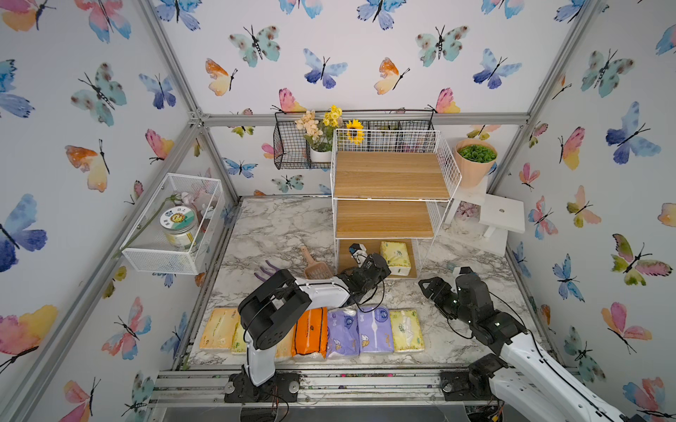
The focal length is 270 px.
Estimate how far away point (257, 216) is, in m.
1.17
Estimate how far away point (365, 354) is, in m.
0.79
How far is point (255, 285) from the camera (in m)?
0.96
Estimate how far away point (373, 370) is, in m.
0.79
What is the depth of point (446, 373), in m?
0.77
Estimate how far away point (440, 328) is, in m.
0.86
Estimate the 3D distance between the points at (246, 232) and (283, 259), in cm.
22.0
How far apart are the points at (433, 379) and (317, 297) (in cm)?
48.1
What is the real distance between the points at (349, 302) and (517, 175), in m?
0.86
